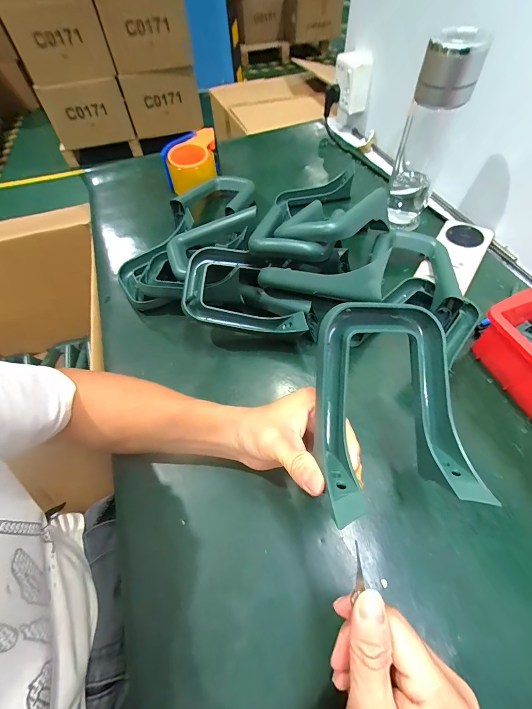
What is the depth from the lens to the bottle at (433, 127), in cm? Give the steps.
Edges: (466, 26), (392, 228)
Real size across the line of sight ≈ 32.2 cm
Size in pixels = √((466 − 392)² + (228 − 26)²) = 215 px
Focal length ≈ 300 px
Distance = focal length × real size / size in pixels = 300 × 32.2 / 215 = 44.9 cm
